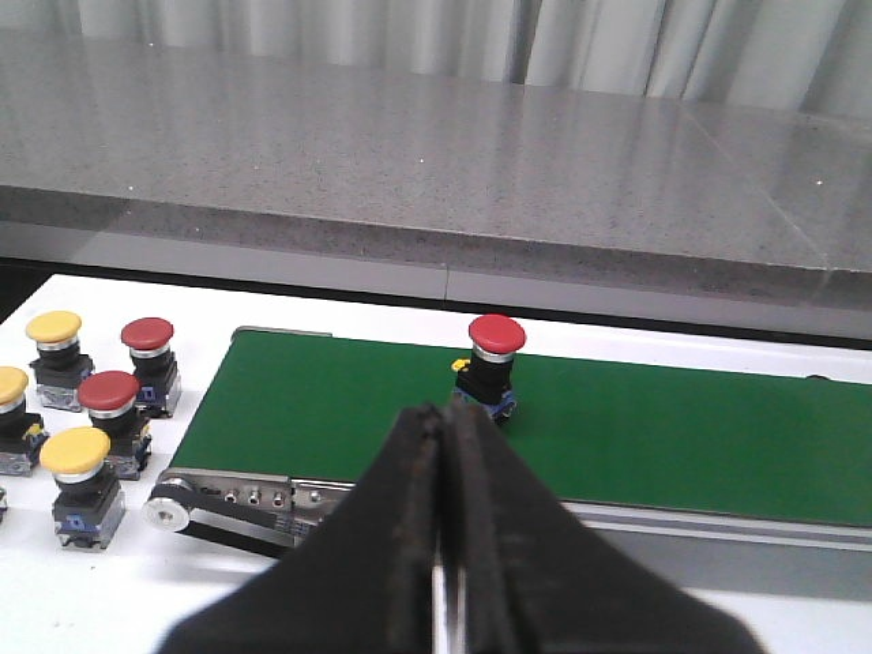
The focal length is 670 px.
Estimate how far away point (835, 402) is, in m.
0.52
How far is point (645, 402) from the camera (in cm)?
49.7
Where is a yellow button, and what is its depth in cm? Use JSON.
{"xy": [74, 450], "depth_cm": 40.6}
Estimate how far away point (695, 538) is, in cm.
42.5
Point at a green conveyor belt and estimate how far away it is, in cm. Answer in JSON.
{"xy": [755, 446], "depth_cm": 46.6}
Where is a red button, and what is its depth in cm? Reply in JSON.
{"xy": [495, 333], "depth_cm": 43.0}
